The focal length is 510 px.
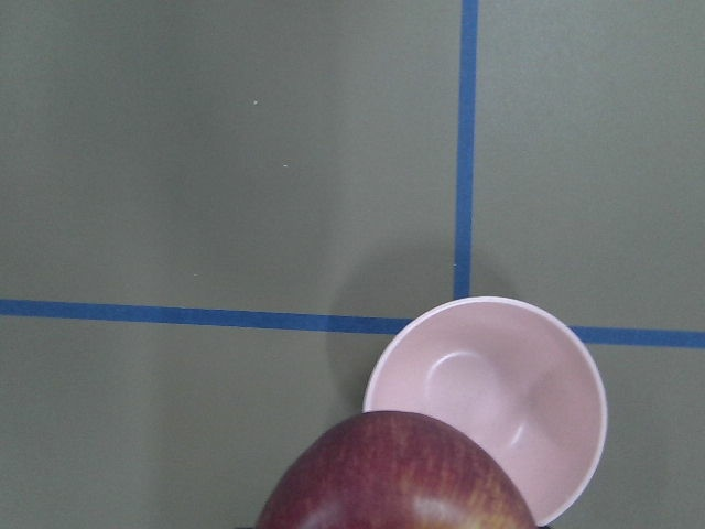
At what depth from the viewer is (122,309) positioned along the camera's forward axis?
0.321 metres

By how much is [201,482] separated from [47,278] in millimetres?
161

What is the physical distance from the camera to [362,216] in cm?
31.5

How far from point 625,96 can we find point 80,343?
371mm

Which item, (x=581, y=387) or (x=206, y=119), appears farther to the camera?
(x=206, y=119)

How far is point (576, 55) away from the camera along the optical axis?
31.2 centimetres

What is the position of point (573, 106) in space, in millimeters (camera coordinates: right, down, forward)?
(135, -98, 312)

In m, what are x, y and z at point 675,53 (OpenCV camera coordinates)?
(0.197, -0.130, 0.310)

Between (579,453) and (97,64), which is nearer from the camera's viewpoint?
(579,453)

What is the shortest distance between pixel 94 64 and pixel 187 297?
0.524ft

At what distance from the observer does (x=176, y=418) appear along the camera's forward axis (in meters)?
0.320

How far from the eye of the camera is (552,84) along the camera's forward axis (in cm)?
31.2

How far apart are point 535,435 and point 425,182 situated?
161mm

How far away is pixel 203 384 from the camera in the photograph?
1.046 ft

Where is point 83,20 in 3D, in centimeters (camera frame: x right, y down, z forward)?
(-17.1, -15.7, 32.4)

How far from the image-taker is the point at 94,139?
12.73 inches

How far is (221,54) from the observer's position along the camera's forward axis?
31.9 centimetres

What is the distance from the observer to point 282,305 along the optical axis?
317mm

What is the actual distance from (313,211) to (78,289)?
0.157 metres

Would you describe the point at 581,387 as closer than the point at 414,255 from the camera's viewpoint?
Yes

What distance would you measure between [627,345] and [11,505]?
0.398 meters
